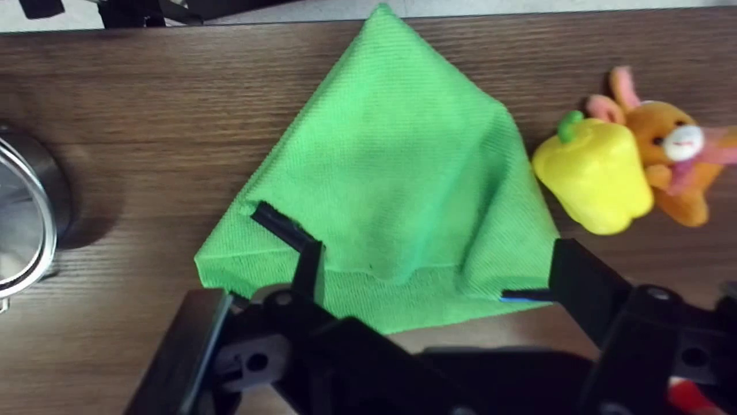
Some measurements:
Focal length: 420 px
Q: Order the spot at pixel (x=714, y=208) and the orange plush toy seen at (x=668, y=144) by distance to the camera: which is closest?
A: orange plush toy seen at (x=668, y=144)
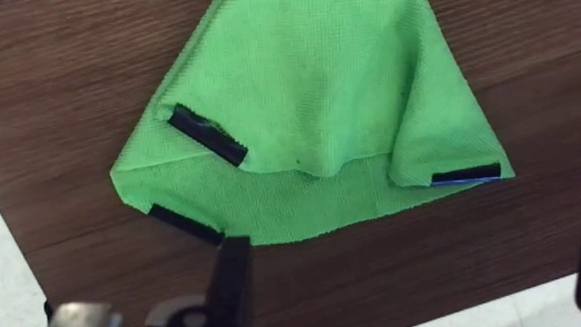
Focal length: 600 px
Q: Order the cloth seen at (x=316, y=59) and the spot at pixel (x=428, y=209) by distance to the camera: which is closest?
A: cloth seen at (x=316, y=59)
